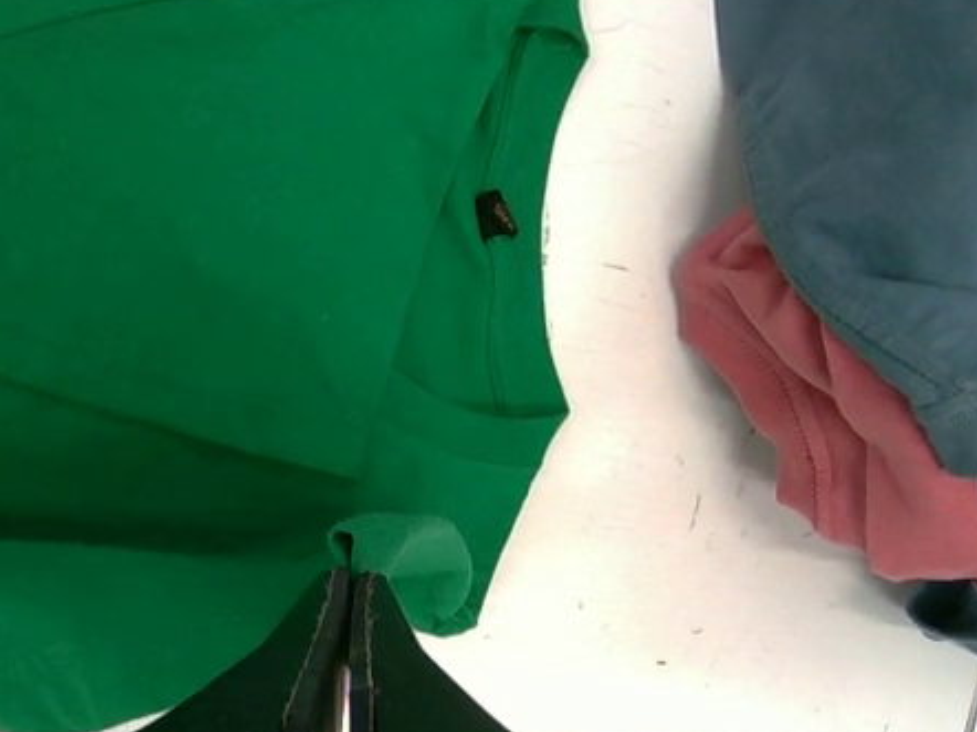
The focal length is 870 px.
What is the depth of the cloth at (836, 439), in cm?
32.5
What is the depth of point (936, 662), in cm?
43.4
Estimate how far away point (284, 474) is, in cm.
31.5
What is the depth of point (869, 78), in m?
0.286
